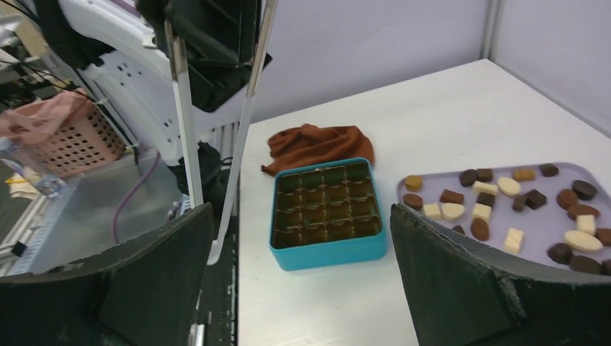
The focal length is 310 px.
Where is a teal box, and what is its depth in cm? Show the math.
Location: (327, 232)
Endpoints: (272, 223), (378, 206)
Size in the image = √((378 - 272)² + (223 - 206)²) = 107 px
True size ≈ 18.0 cm
Distance from the camera = focal length × true size / size in the image = 310 × 18.0 / 107 = 52.1 cm
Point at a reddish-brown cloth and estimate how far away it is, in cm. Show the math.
Location: (304, 145)
Endpoints: (270, 152), (369, 140)
Size in the image = √((369 - 270)² + (152 - 140)²) = 100 px
True size ≈ 22.1 cm
Distance from the camera = focal length × true size / size in the image = 310 × 22.1 / 100 = 68.5 cm
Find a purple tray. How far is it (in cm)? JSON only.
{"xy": [544, 223], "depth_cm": 46.6}
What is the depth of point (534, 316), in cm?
5.7
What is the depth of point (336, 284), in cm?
47.7
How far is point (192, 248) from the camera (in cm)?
12.0
